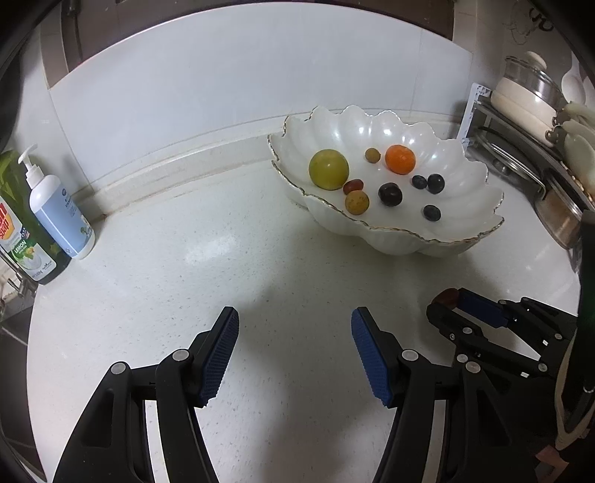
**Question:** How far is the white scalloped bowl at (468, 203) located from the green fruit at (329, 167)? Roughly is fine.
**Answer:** 18 cm

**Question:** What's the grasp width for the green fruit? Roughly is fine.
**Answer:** 5 cm

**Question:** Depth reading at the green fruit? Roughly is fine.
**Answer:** 24 cm

